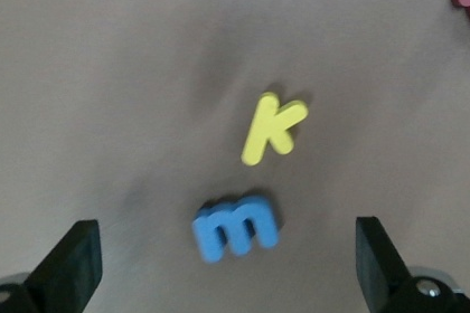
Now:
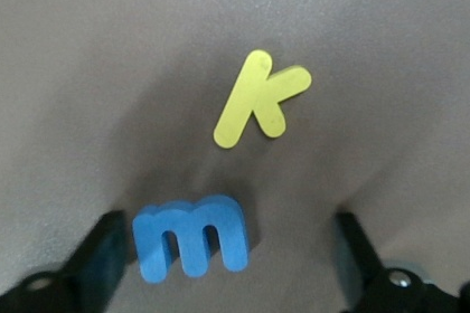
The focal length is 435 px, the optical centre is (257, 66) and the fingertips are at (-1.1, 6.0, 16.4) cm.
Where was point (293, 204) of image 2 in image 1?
[305, 197]
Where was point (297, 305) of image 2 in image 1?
[314, 265]
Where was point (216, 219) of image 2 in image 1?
[251, 214]
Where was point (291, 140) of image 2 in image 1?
[297, 153]
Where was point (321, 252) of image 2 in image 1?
[328, 228]
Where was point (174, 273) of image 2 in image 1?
[226, 253]
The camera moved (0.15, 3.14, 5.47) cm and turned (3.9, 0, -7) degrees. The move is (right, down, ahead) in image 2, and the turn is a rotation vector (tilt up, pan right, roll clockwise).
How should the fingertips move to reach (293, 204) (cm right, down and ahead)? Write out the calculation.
Same point in image 1: (305, 197)
Lens distortion: small
With the camera's turn undone = (305, 197) rotated by (-3.9, 0, 7) degrees = (288, 235)
Disparity in y = 235 - 204 = 31 px
Pixels from centre = 235 - 66 = 169 px
Depth = (focal length · move down - pixels from centre · move ahead) / disparity = (435 · 3.14 - 169 · 5.47) / 31 = (1365.9 - 924.43) / 31 = 441.47 / 31 = 14.2 cm
Right of the camera = (x - centre x) · depth / focal length = (293 - 257) · 14.2 / 435 = 1.2 cm
Down from the camera = (y - centre y) · depth / focal length = (204 - 66) · 14.2 / 435 = 4.5 cm
From the fingertips = (right, down, depth) - fingertips = (1.2, 4.5, 14.2) - (-1.1, 6.0, 16.4) = (2.3, -1.5, -2.2) cm
Between the fingers? maybe
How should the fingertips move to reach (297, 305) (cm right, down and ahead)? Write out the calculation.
Same point in image 1: (314, 265)
Lens distortion: small
With the camera's turn undone = (314, 265) rotated by (-3.9, 0, 7) degrees = (289, 308)
Disparity in x = 289 - 297 = -8 px, too small to triangulate
Depth ≈ 15.0 cm
Right of the camera = (x - centre x) · depth / focal length = (297 - 257) · 15.0 / 435 = 1.4 cm
Down from the camera = (y - centre y) · depth / focal length = (305 - 66) · 15.0 / 435 = 8.2 cm
From the fingertips = (right, down, depth) - fingertips = (1.4, 8.2, 15.0) - (-1.1, 6.0, 16.4) = (2.5, 2.2, -1.4) cm
Between the fingers? no
